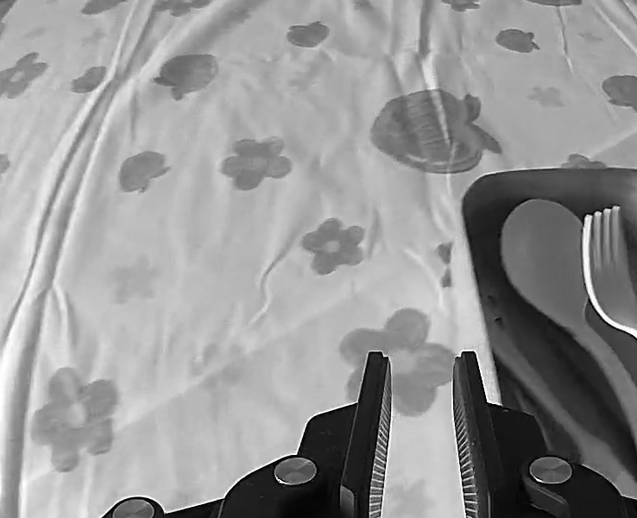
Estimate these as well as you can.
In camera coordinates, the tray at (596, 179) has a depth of 243mm.
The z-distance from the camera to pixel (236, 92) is 372mm.
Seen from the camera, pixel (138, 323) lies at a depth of 278mm.
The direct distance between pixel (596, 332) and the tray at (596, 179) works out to 80mm.
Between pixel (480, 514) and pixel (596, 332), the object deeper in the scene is pixel (596, 332).
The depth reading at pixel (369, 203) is 306mm.
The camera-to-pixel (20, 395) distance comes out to 259mm.
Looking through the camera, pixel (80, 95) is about 393mm away.
